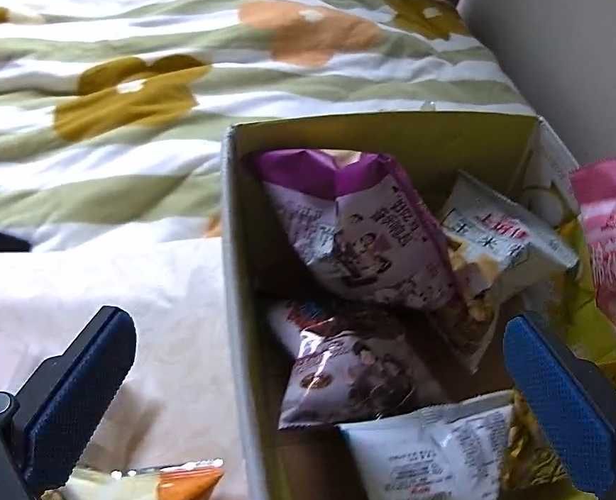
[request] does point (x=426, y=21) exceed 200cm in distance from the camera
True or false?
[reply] false
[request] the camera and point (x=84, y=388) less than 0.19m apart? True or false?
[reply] true
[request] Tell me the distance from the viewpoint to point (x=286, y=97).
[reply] Around 73cm.
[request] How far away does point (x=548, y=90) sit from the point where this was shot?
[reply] Close to 85cm.
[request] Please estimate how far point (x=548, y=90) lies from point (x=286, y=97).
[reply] 61cm
